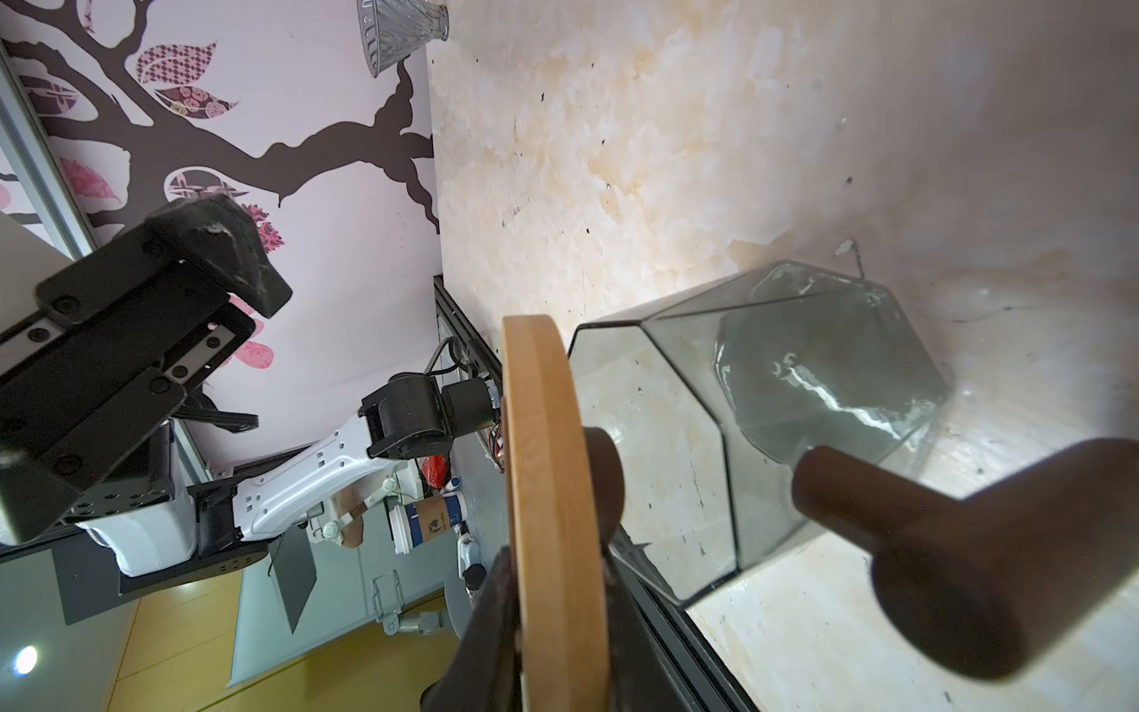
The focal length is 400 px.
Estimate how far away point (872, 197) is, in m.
0.135
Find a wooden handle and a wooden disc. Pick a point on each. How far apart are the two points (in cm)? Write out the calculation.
Wooden handle: at (990, 572), depth ≈ 5.7 cm
Wooden disc: at (555, 544), depth ≈ 5.9 cm
Offset across the image ≈ 6.2 cm
Depth offset = 5.9 - 5.7 = 0.2 cm
Straight-line distance = √(offset across the image² + depth offset²) = √(6.2² + 0.2²) = 6.2 cm
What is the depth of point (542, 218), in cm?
33.9
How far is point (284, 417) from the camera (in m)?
0.723
